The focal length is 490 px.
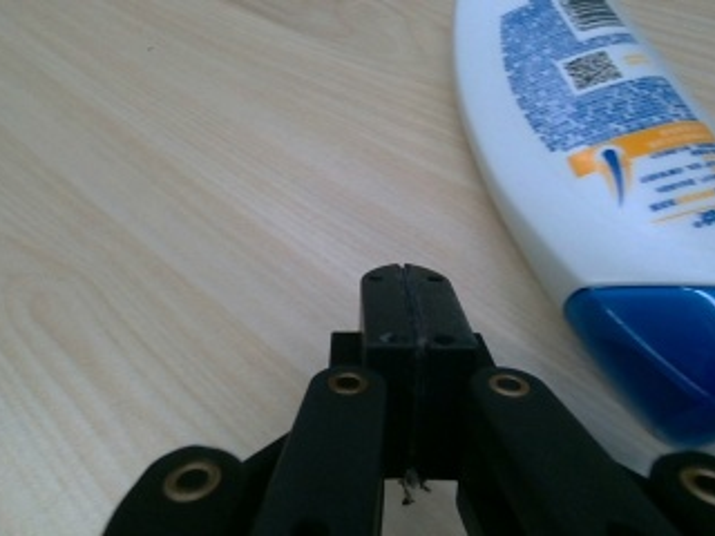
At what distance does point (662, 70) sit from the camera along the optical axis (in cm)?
13.7

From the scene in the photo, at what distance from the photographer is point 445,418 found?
0.08m

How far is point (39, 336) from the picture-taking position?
0.482 feet

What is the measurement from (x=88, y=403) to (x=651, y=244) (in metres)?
0.15

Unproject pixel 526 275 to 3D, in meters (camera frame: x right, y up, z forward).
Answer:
(0.050, -0.002, 0.143)

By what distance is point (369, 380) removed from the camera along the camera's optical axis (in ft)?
0.23

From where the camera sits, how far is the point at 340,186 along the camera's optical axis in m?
0.17

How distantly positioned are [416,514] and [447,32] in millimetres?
189

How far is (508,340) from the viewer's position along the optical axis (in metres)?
0.13

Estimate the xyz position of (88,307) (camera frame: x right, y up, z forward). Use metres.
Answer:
(-0.084, -0.012, 0.151)

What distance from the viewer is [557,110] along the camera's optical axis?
134 mm

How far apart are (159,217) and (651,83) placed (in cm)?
15.5

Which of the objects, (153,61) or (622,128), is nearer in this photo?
(622,128)

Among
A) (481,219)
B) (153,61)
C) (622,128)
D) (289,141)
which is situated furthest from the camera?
(153,61)

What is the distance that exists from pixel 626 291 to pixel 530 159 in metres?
0.04

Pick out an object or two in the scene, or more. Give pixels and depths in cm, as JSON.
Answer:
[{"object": "bottle", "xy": [620, 188], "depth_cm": 11.6}]

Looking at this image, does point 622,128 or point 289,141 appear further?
point 289,141

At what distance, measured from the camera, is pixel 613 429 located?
0.392 feet
